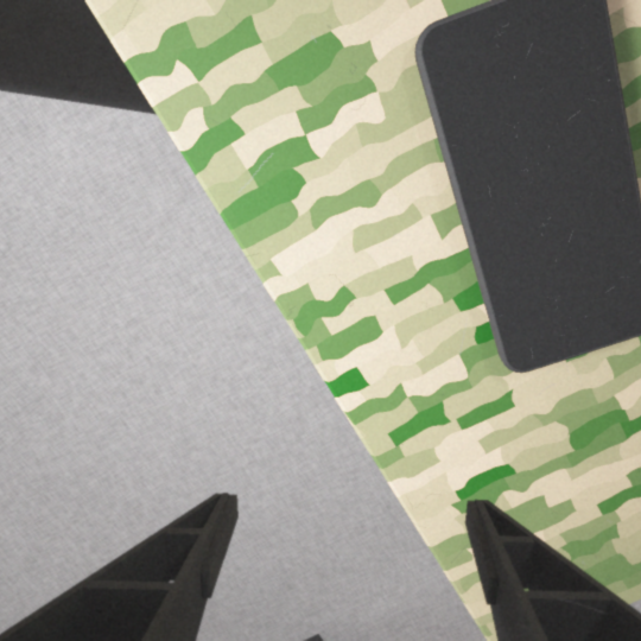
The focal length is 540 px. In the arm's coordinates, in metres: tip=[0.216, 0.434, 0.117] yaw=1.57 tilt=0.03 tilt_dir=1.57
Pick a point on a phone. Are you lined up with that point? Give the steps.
Phone: pixel (541, 175)
Going straight down, the gripper lands at: (349, 322)
Gap right in the image ≈ 0.073 m
Gap up in the image ≈ 0.065 m
Image right, in the arm's axes = (cos(yaw), sin(yaw)) = (cos(1.57), sin(1.57)) = (0.001, 1.000)
Image up, in the arm's axes = (-sin(yaw), cos(yaw)) = (-1.000, 0.001)
Move = gap right × image right + gap up × image up = 0.073 × (0.001, 1.000) + 0.065 × (-1.000, 0.001) = (-0.065, 0.073) m
New position = tip + move = (0.216, 0.434) + (-0.065, 0.073) = (0.151, 0.507) m
Length of the move = √((-0.065)² + 0.073²) = 0.098 m
Lined up (within 0.02 m)? 0.098 ≥ 0.02, so no
